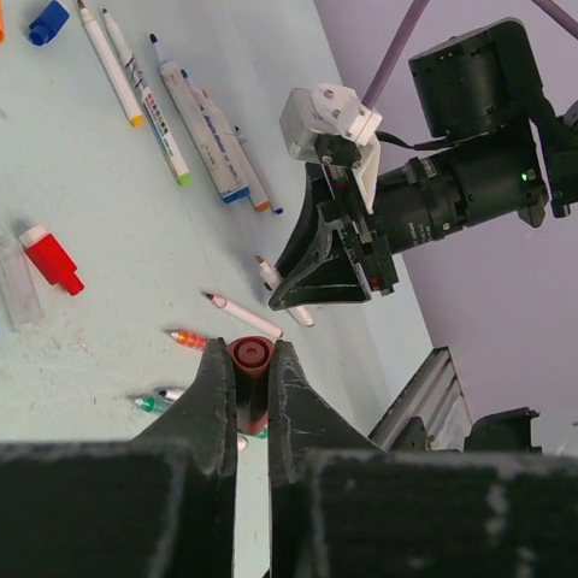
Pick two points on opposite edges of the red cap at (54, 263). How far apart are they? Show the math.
Real size ≈ 3.9 cm
Edges: (29, 230), (76, 293)
Size in the image = √((76 - 29)² + (293 - 230)²) = 79 px
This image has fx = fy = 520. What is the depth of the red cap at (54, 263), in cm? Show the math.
Distance from the camera = focal length × real size / size in the image = 520 × 3.9 / 79 = 25.7 cm
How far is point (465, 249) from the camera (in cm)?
74.8
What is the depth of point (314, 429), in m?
0.084
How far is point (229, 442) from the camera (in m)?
0.084
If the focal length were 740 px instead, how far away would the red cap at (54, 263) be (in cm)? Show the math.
Distance from the camera = focal length × real size / size in the image = 740 × 3.9 / 79 = 36.5 cm
